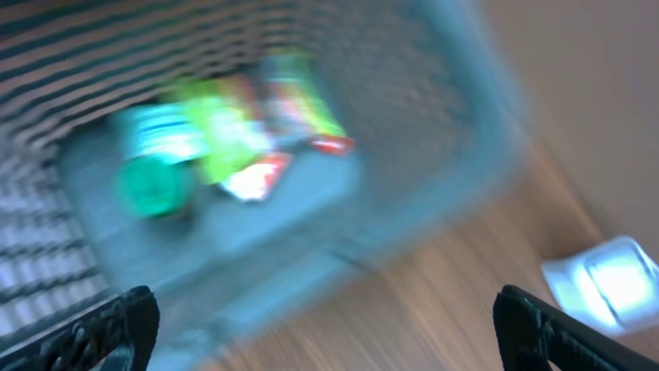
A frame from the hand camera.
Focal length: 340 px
The depth of the spot at column 436, row 307 exceeds that of the spot at column 458, row 192 by 10.9 inches.
The depth of the spot at column 19, row 122 is 12.9 inches.
Straight-line distance, the spot at column 335, row 109 to the spot at column 202, row 250: 10.3 inches.
From the viewpoint of this photo, the spot at column 202, row 250 is 16.5 inches away.
Comparing the spot at column 335, row 109 with the spot at column 480, row 187, the object at greater depth is the spot at column 335, row 109.
Taking depth into account, the spot at column 19, row 122 and the spot at column 458, row 192 are 16.3 inches apart.
Looking through the camera, the spot at column 135, row 113 is about 15.8 inches away.
The distance from the spot at column 436, row 307 to the spot at column 480, row 187 is 13.1 inches.
